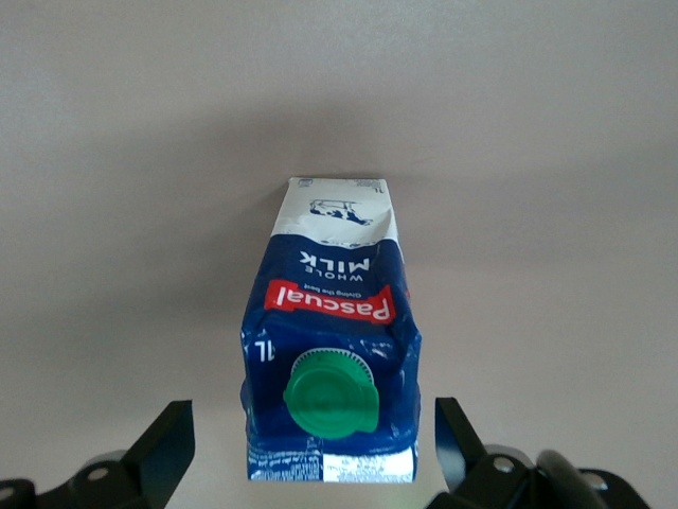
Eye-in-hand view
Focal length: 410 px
### How broad is the blue milk carton in centimetres? Reply in plain English.
6.9 cm wide.

### Let me know the depth of the blue milk carton. Report lengths in centimetres. Reply in plain English.
15.7 cm.

